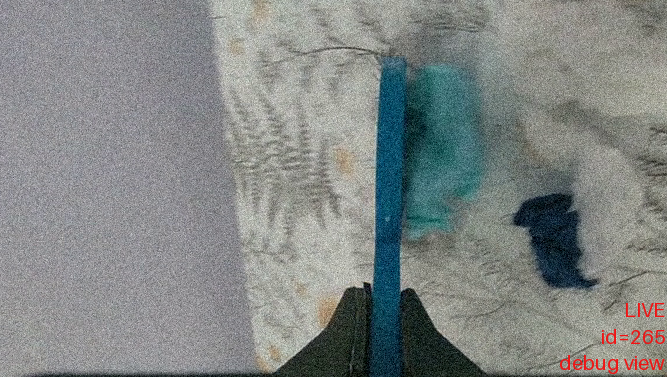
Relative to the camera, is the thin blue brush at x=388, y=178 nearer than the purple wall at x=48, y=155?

Yes

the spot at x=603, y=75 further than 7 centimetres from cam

Yes

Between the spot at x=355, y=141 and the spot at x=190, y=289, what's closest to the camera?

The spot at x=355, y=141

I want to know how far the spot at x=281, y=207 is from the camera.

33.7 centimetres

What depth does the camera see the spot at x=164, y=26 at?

37.2 centimetres

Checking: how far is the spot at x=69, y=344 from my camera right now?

39.8 centimetres

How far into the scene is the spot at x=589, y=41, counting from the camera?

15.2 centimetres

